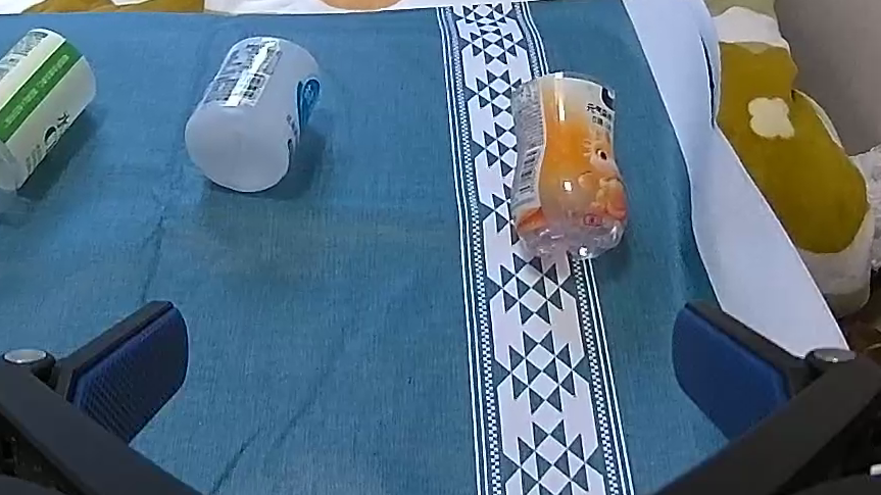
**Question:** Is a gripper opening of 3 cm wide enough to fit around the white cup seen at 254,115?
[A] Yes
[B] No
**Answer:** B

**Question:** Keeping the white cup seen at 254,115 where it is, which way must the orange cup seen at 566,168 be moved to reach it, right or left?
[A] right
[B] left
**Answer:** B

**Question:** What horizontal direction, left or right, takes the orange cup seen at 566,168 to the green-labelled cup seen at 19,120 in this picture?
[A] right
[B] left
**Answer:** B

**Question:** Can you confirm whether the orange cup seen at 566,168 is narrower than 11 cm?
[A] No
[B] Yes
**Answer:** B

